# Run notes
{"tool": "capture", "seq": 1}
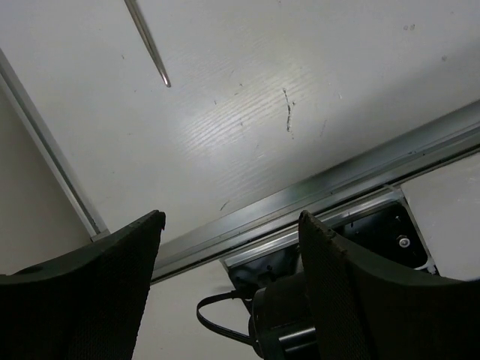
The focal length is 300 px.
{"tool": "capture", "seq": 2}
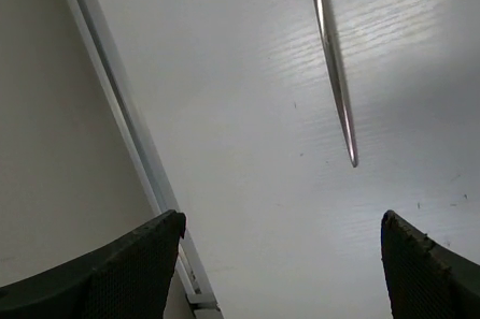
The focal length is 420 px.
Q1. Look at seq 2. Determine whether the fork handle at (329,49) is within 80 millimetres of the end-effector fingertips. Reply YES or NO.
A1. NO

